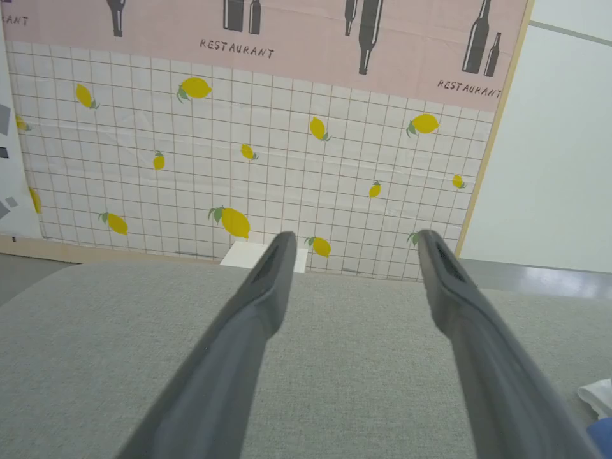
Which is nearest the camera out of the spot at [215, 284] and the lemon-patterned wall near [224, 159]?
the spot at [215, 284]

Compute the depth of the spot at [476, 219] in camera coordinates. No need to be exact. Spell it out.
one hundred nine centimetres

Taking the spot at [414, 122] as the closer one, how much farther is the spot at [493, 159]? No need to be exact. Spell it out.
nineteen centimetres

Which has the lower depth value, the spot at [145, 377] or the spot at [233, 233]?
the spot at [145, 377]

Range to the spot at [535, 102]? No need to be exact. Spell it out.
ninety-two centimetres

